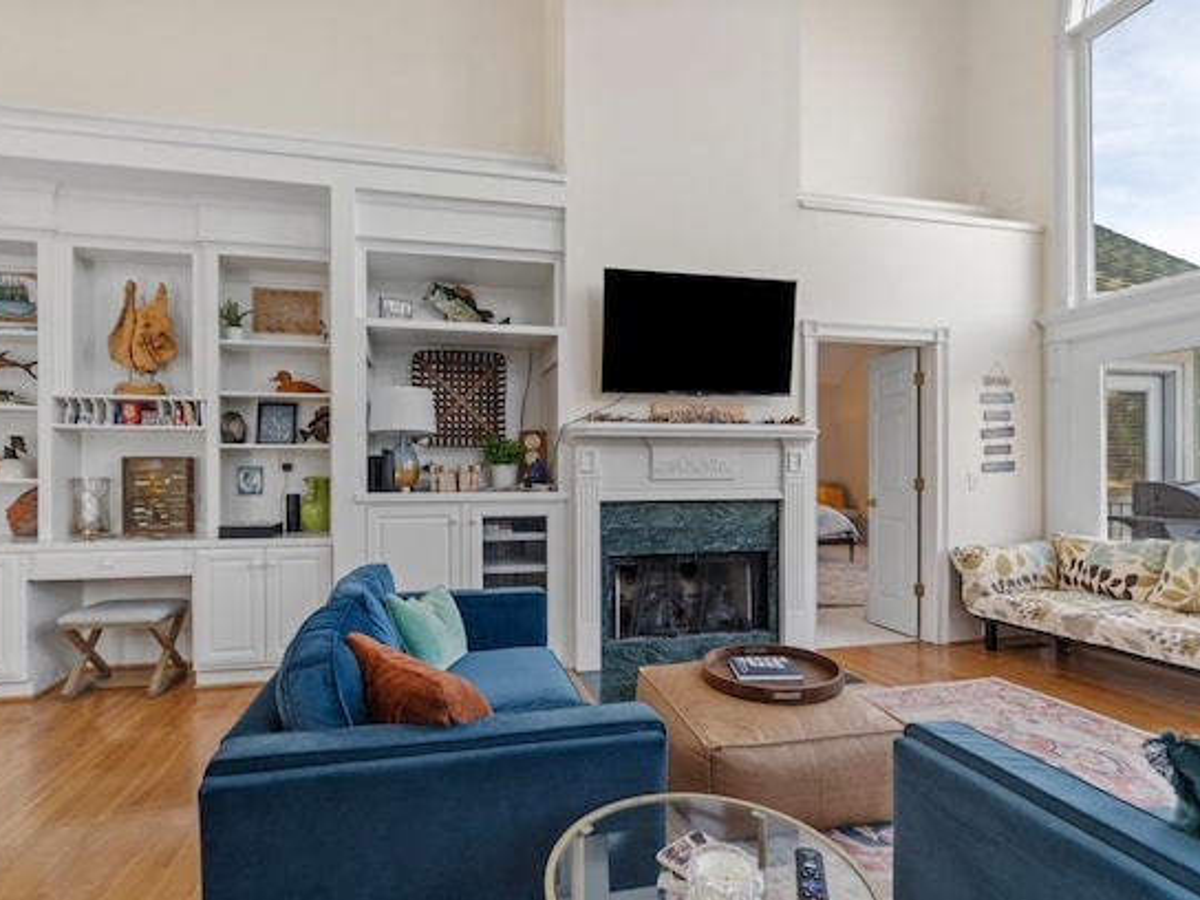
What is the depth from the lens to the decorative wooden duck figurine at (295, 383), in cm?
390.2
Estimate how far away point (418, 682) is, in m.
1.489
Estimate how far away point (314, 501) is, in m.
3.924
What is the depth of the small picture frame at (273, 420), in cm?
394.9
